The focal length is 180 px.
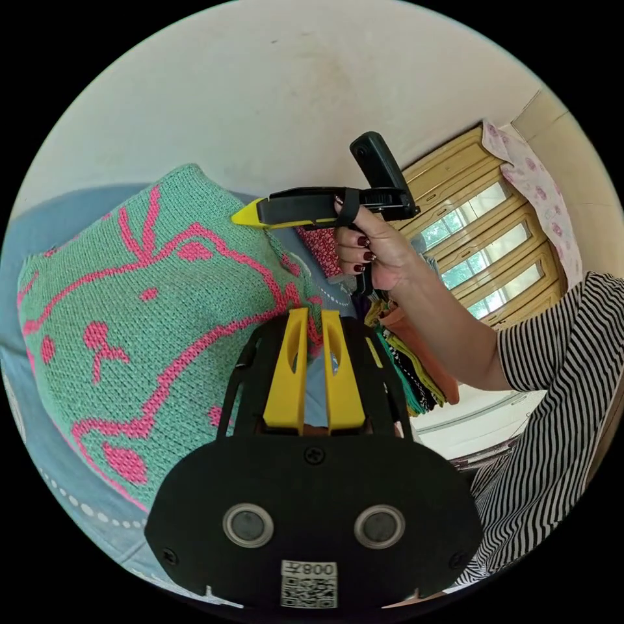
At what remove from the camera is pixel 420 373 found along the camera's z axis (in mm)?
496

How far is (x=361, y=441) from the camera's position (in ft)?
0.162

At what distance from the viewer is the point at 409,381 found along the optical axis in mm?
514
